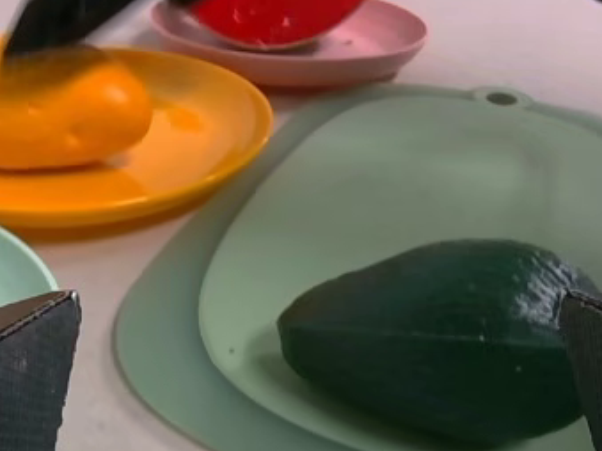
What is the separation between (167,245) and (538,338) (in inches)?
5.86

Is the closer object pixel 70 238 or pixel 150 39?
pixel 70 238

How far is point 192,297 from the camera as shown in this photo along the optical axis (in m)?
0.244

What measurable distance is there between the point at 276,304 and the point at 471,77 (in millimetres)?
289

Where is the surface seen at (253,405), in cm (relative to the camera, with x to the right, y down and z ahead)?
(-1.4, 5.3, 20.4)

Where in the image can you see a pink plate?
(356, 48)

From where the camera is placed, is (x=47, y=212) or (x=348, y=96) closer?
(x=47, y=212)

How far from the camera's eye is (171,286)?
249 mm

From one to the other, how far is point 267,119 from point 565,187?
5.68 inches

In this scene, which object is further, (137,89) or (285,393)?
(137,89)

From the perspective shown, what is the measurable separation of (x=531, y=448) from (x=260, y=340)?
3.38 inches

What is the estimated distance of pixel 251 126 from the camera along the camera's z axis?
0.346 m

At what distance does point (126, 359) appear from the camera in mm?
218

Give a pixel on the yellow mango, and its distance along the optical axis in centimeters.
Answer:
[31, 105], 28.7 centimeters

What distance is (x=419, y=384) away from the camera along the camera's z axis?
7.04 inches

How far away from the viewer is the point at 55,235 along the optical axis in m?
0.273

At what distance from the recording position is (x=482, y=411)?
17.8 centimetres

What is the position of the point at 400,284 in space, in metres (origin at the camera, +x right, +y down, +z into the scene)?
(0.026, 0.016, 0.185)

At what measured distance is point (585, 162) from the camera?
36.4 cm
